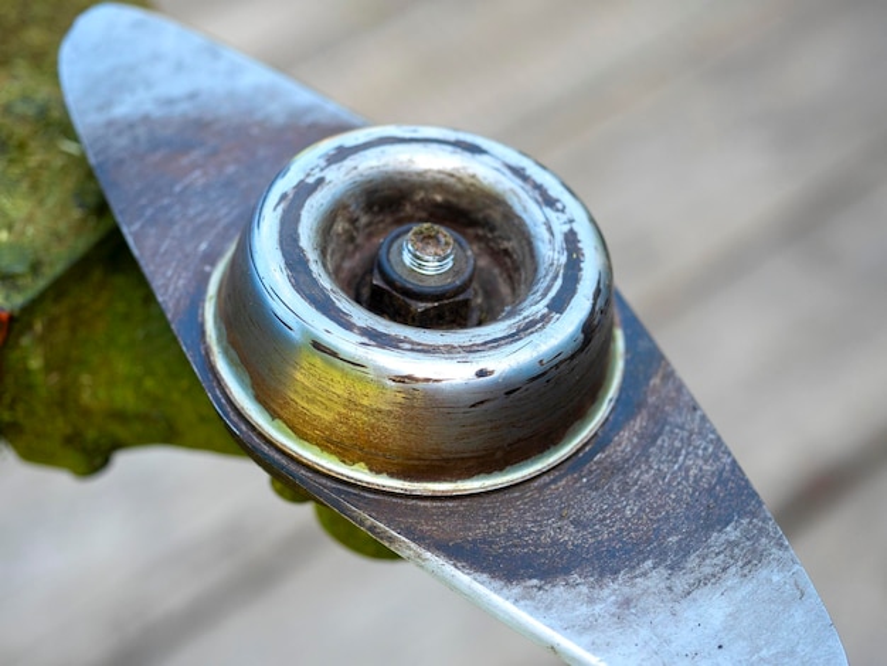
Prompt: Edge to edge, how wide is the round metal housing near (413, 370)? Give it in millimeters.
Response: 77 mm

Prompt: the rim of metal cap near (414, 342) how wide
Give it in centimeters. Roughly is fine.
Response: 8 cm

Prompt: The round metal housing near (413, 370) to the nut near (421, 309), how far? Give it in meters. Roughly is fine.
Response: 0.02 m

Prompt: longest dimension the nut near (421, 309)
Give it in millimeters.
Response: 21 mm

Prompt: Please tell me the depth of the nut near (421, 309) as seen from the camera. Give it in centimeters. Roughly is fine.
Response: 35 cm

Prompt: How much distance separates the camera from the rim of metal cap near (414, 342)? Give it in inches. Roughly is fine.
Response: 13 in

